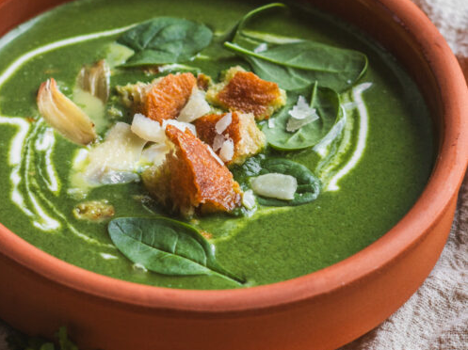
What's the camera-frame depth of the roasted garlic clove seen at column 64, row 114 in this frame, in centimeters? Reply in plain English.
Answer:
From the lens, the roasted garlic clove seen at column 64, row 114 is about 49.5 centimeters away.
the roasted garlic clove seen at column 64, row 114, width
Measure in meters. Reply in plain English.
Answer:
Width-wise, the roasted garlic clove seen at column 64, row 114 comes in at 0.010 meters.
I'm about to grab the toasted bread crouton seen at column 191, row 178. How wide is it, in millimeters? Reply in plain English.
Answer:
For the toasted bread crouton seen at column 191, row 178, the width is 24 millimeters.
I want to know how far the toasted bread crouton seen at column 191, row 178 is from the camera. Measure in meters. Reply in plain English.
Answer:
From where the picture was taken, the toasted bread crouton seen at column 191, row 178 is about 0.463 meters away.
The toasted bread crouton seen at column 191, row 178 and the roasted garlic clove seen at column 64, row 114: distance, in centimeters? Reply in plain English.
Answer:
Between the toasted bread crouton seen at column 191, row 178 and the roasted garlic clove seen at column 64, row 114, the distance is 5.1 centimeters.
